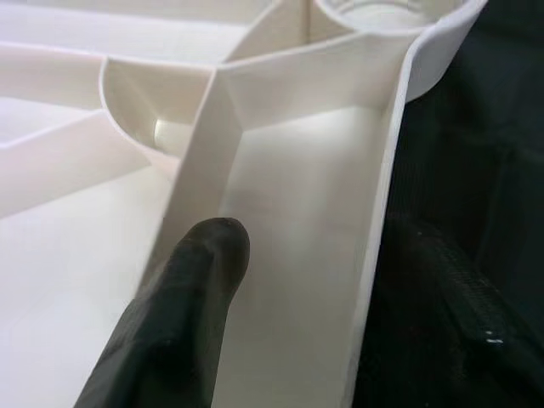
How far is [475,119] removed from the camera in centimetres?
11.4

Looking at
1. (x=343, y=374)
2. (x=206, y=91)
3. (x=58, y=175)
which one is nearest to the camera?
(x=343, y=374)

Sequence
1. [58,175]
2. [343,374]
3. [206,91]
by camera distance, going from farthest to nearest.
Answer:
1. [58,175]
2. [206,91]
3. [343,374]

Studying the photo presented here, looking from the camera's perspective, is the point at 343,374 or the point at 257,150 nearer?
the point at 343,374

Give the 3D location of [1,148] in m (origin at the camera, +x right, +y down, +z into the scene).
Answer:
(-0.099, -0.020, 0.125)

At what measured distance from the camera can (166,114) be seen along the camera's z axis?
135 mm

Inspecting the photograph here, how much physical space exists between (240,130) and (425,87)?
69 millimetres

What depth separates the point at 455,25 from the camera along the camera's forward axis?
0.100m

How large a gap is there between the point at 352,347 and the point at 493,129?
0.086 metres

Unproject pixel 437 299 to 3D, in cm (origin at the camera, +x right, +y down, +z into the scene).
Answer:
(3.0, 1.8, 6.5)

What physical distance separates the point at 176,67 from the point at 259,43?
30mm

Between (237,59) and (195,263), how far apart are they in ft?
0.247

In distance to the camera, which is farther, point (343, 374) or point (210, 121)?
point (210, 121)

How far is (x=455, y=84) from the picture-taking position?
121 millimetres

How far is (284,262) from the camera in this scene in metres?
0.110

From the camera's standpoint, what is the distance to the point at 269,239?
116mm

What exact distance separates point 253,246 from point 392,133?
0.057 metres

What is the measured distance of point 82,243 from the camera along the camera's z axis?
0.139 meters

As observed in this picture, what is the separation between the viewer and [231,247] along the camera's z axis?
9.6 centimetres

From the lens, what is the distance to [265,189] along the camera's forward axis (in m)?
0.125

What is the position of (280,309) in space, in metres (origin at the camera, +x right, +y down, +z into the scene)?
(0.002, 0.031, 0.102)

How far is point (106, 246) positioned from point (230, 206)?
0.054m
